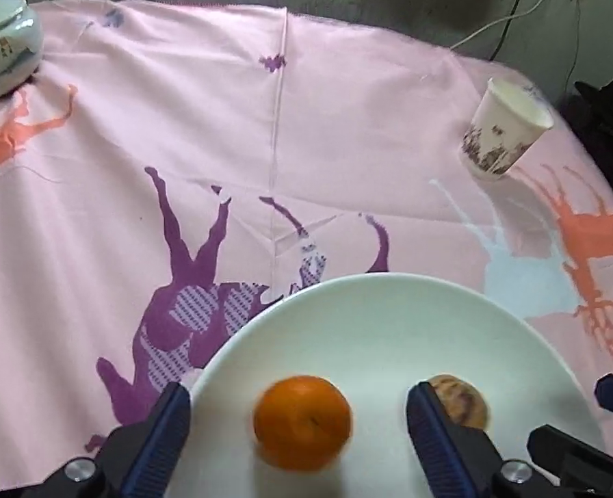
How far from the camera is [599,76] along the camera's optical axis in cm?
101.7

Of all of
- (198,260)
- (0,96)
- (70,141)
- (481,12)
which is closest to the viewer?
(198,260)

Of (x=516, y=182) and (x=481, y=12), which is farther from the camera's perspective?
(x=481, y=12)

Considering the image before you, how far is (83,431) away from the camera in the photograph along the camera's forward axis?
16.8 cm

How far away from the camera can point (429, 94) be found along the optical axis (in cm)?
45.2

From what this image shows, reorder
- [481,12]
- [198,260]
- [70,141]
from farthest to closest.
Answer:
[481,12]
[70,141]
[198,260]

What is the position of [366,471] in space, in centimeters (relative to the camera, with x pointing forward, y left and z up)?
(18.9, -3.1, -11.1)

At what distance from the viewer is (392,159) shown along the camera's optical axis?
36.1cm

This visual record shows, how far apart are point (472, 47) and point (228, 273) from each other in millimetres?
1050

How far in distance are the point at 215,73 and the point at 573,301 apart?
0.388 m

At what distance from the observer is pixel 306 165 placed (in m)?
0.331

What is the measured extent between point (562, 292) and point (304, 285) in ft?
0.718

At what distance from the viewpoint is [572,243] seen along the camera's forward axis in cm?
34.2

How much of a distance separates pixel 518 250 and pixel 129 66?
1.307ft

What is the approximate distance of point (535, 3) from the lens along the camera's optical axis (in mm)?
868

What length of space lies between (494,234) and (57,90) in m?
0.413

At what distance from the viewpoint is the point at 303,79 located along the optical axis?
0.406 meters

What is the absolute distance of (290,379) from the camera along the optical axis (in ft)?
0.577

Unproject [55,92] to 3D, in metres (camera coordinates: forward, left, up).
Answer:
(0.324, 0.232, 0.151)

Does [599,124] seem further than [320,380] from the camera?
Yes

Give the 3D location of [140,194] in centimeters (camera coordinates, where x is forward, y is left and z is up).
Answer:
(26.8, 11.2, 3.8)

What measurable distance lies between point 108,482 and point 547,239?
37.8 cm

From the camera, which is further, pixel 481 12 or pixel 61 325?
pixel 481 12
